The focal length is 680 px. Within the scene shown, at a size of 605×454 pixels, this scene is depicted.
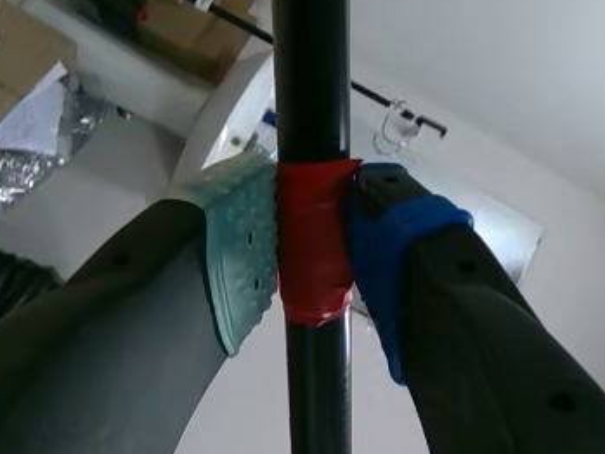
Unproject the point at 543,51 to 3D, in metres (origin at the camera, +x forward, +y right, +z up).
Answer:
(1.818, 0.678, 0.495)

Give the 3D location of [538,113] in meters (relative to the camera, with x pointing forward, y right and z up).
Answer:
(2.141, 0.774, 0.372)

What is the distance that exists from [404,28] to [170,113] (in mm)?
787

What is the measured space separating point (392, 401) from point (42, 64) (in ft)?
5.011

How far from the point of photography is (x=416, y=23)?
2.033 m

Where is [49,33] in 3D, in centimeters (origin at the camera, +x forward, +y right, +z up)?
(190.1, -69.3, 53.4)

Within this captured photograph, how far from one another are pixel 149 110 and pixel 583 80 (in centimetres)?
132.6

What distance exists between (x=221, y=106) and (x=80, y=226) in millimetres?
697

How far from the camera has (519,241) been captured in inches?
96.68

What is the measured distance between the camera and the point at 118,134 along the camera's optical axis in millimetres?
2429

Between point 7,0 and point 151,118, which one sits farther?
point 151,118

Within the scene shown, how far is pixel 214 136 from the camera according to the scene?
6.624 ft

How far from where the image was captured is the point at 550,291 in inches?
95.47

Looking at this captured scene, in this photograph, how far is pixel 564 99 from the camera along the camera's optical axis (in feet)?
6.525

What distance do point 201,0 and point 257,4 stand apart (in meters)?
0.791

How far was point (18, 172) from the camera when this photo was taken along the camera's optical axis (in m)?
1.957

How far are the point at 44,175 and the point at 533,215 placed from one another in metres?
1.658

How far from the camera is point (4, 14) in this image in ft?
6.186

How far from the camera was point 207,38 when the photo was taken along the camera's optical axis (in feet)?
7.336
